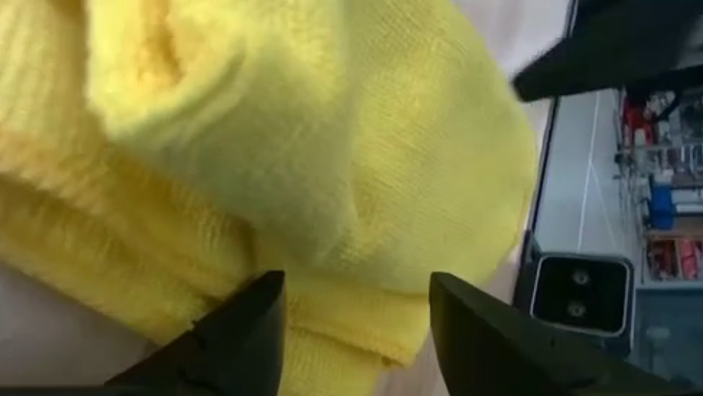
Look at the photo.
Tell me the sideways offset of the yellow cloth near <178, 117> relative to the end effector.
Left: 2.9 centimeters.
